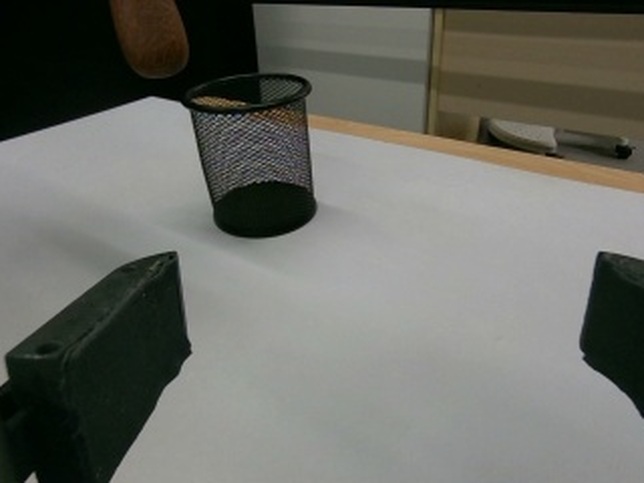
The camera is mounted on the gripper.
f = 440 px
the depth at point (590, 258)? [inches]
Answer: 11.1
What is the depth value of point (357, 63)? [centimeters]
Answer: 156.5
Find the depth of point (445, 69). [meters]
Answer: 1.422
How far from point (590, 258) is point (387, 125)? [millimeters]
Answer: 1406
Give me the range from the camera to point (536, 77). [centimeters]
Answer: 127.5
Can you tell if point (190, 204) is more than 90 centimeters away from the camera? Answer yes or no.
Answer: No.
